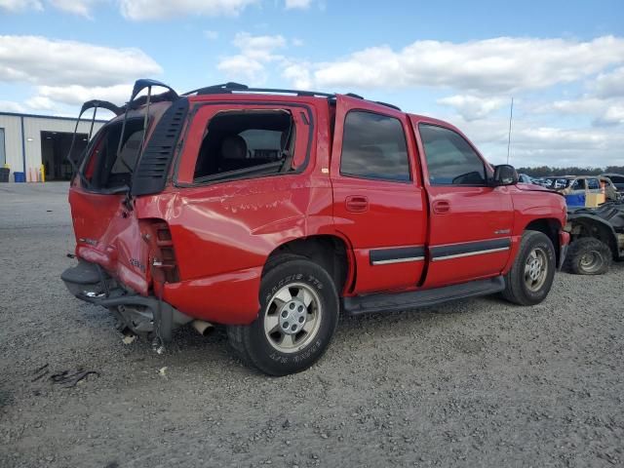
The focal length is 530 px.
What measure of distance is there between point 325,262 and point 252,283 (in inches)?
34.5

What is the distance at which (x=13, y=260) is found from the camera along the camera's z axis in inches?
305

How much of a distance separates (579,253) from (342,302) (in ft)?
15.6

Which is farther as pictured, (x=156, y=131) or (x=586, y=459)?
(x=156, y=131)

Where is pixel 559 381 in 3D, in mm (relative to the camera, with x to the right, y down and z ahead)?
(1718, 1027, 3674)

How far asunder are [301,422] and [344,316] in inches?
86.2

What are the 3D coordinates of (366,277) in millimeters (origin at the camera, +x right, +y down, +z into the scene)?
(420, 337, 4105)

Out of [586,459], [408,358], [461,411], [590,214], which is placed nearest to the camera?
[586,459]

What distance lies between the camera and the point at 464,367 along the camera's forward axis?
395 centimetres

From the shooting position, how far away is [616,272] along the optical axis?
25.4 ft

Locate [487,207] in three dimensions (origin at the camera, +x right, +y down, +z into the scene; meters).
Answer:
(1.64, -0.25, 4.95)

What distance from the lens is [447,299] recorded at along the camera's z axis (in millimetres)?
4652

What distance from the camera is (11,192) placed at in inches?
1069

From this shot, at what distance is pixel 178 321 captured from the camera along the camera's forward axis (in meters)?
3.42

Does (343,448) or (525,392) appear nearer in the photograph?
(343,448)

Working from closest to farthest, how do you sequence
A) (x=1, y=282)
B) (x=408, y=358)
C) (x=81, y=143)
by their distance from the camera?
(x=408, y=358) < (x=81, y=143) < (x=1, y=282)

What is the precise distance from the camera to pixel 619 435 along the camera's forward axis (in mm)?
2953

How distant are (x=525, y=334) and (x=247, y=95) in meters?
3.18

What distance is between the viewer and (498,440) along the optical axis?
9.52 feet

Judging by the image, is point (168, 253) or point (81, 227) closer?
point (168, 253)

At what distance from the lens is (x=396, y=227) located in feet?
13.8

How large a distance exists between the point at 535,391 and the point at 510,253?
200 centimetres

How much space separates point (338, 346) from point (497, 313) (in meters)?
1.98
